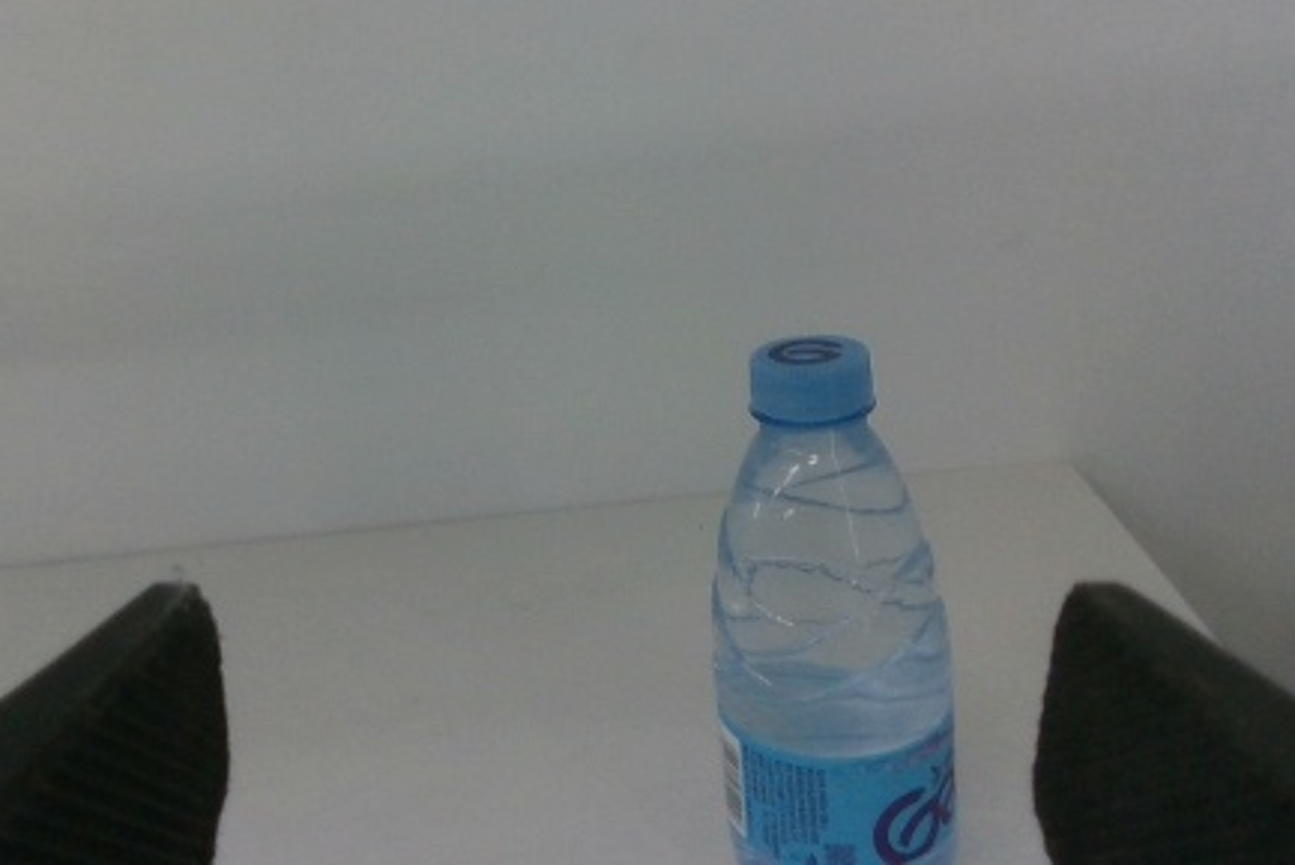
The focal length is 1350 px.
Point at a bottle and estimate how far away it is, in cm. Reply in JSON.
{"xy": [832, 615], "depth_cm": 35.1}
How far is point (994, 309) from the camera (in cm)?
63.5
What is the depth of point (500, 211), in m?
0.623
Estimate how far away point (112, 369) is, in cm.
65.2
